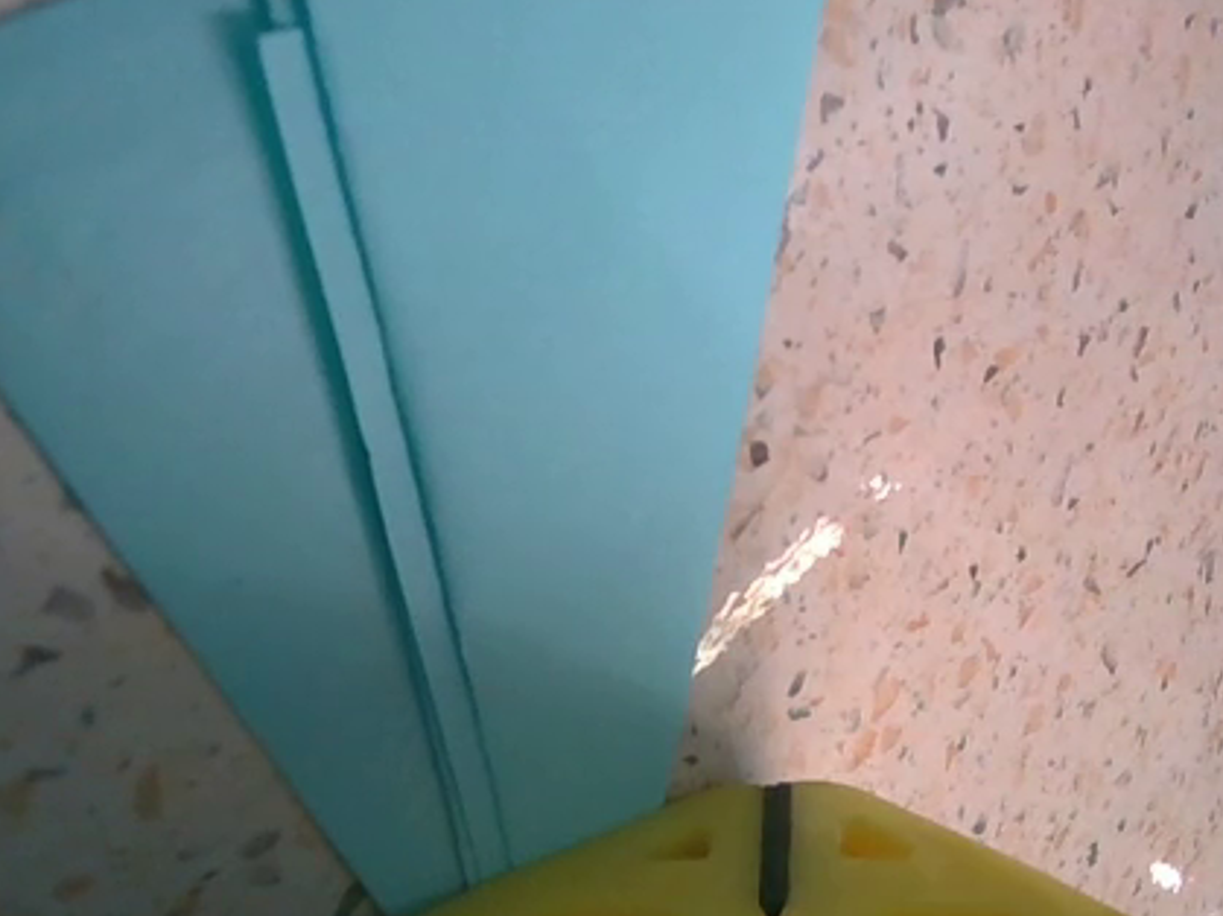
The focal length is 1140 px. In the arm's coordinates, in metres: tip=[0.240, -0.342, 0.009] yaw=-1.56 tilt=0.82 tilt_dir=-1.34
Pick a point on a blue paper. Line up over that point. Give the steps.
Blue paper: pixel (68, 173)
Spot straight below the gripper: (748, 827)
Gap right in the image ≈ -0.041 m
Gap up in the image ≈ 0.056 m
Image right, in the arm's axes = (cos(yaw), sin(yaw)) = (cos(-1.56), sin(-1.56)) = (0.011, -1.000)
Image up, in the arm's axes = (-sin(yaw), cos(yaw)) = (1.000, 0.011)
Move = gap right × image right + gap up × image up = -0.041 × (0.011, -1.000) + 0.056 × (1.000, 0.011) = (0.056, 0.042) m
Target = tip + move = (0.240, -0.342) + (0.056, 0.042) = (0.296, -0.300) m
Length of the move = √(0.056² + 0.042²) = 0.070 m
Already lined up (within 0.02 m)? 0.070 ≥ 0.02, so no
